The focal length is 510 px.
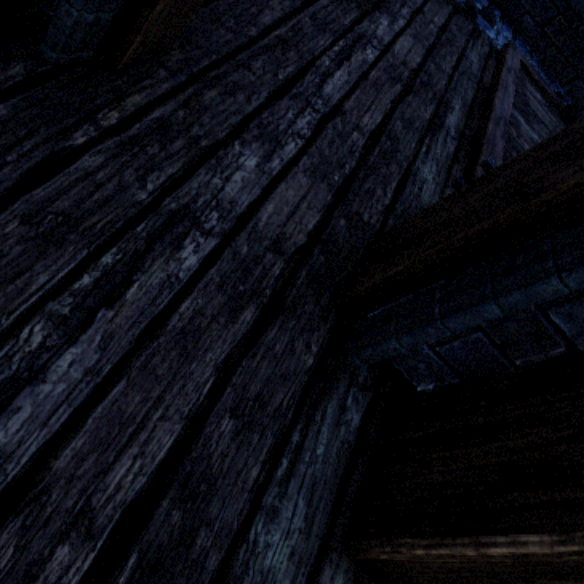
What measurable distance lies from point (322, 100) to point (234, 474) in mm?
1707

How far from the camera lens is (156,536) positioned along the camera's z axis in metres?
1.27

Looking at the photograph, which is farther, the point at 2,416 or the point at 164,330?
the point at 164,330

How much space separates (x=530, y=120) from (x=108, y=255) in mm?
3832

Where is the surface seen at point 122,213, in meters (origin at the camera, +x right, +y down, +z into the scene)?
(-0.50, -0.24, 1.48)

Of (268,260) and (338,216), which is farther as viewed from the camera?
(338,216)

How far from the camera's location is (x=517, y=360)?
5.22 feet

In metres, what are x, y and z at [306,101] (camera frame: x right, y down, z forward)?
(0.07, -0.89, 2.28)

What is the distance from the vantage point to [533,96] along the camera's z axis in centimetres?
439

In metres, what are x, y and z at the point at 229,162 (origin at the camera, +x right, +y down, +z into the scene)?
(-0.23, -0.48, 1.83)

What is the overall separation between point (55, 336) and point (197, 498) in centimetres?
53

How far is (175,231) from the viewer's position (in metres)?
1.58

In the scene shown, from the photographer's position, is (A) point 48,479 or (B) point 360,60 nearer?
(A) point 48,479

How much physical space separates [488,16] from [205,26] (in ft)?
12.5

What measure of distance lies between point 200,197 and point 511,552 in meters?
1.26

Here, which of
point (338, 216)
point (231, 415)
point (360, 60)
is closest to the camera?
point (231, 415)

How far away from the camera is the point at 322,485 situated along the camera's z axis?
5.30 ft

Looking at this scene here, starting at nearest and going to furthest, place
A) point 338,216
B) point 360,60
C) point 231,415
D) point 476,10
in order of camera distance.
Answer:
1. point 231,415
2. point 338,216
3. point 360,60
4. point 476,10

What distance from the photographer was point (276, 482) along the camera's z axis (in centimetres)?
152

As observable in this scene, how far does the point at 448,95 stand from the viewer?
134 inches

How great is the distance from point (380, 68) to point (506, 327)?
78.2 inches

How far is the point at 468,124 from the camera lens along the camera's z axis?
135 inches

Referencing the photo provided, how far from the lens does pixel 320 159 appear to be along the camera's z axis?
2189mm
